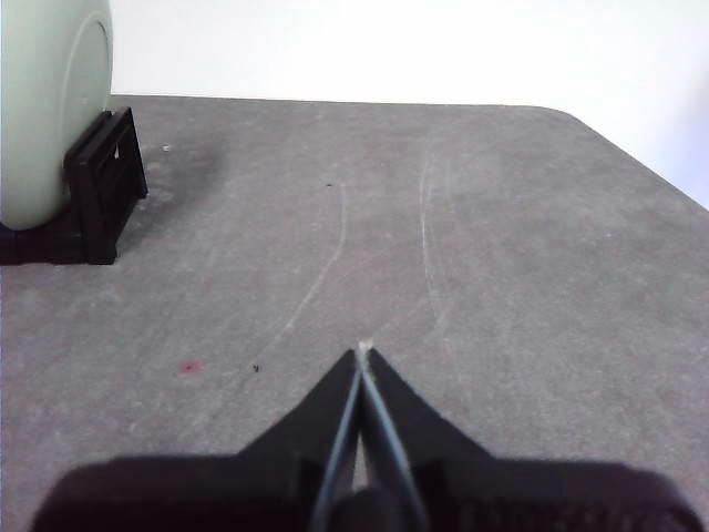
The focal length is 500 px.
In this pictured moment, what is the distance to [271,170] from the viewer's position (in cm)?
51.8

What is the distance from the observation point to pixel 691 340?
1.083 feet

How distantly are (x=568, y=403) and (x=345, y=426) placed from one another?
22.6cm

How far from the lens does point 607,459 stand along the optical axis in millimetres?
250

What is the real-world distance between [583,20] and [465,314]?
0.551 metres

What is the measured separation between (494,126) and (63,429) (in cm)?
61.1

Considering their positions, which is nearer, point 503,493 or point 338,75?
point 503,493

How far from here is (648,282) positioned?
38.5 centimetres

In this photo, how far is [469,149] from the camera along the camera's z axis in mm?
605

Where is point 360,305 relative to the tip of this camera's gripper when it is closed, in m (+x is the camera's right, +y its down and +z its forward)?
(-0.002, 0.002, 0.206)

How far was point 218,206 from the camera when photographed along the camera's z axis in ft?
1.456

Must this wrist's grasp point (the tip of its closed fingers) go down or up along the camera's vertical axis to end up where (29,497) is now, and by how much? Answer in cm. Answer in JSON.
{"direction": "down", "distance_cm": 7.5}

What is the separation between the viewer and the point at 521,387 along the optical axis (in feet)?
0.941

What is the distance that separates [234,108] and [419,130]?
9.94 inches

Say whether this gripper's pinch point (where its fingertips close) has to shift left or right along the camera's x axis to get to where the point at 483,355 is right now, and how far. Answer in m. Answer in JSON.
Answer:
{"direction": "right", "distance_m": 0.074}

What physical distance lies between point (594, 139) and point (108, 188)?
590mm

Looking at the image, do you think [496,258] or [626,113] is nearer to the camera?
[496,258]

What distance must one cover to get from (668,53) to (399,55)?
387 mm

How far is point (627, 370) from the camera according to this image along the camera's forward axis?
0.995 feet

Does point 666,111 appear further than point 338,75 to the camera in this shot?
Yes

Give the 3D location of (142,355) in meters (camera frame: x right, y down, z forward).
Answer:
(-0.127, 0.052, 0.289)

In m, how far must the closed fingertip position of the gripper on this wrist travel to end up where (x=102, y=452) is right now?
0.171

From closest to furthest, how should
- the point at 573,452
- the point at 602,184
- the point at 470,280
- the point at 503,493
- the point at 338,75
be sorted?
1. the point at 503,493
2. the point at 573,452
3. the point at 470,280
4. the point at 602,184
5. the point at 338,75

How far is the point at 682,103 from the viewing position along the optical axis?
0.760 meters

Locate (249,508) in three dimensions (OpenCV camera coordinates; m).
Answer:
(-0.012, 0.025, 0.052)

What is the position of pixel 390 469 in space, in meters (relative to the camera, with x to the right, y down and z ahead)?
(0.005, 0.036, 0.088)

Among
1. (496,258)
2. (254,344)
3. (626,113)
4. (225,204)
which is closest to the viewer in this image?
(254,344)
